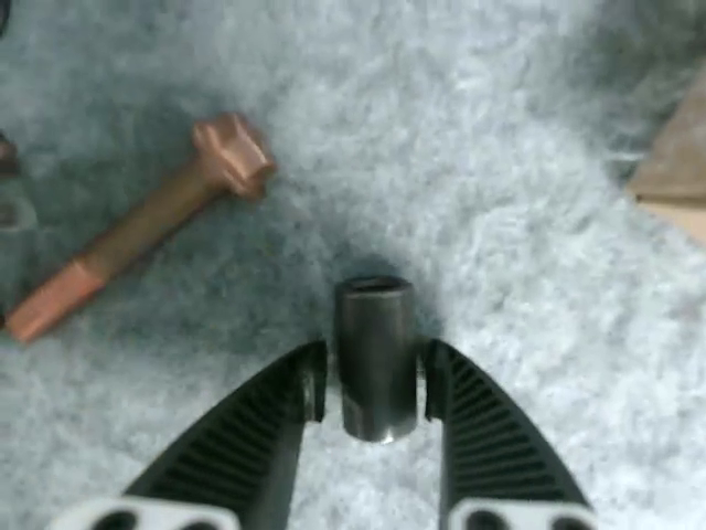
**Question:** Range to the spot at [435, 318]? [centimetres]
**Answer:** 11.4 cm

**Question:** Range to the dark sleeve near [375, 325]? [centimetres]
**Answer:** 9.9 cm

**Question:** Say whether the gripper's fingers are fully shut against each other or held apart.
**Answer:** Held apart, around an object.

**Question:** distance from camera to the spot at [27, 306]? [centimetres]
**Answer:** 10.7 cm

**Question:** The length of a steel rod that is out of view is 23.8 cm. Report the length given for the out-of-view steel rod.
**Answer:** 23.8 cm

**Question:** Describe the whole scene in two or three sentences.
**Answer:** A gripper with two black ribbed fingers is positioned around a dark metal cylinder above a mottled grey surface. A copper-coloured bolt lies to the upper left, and part of a brown, cardboard-like object shows at the right edge. Parts of other objects are cut off at the left edge.

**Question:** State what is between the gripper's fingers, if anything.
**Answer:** A dark grey metal cylindrical sleeve is between the fingers.

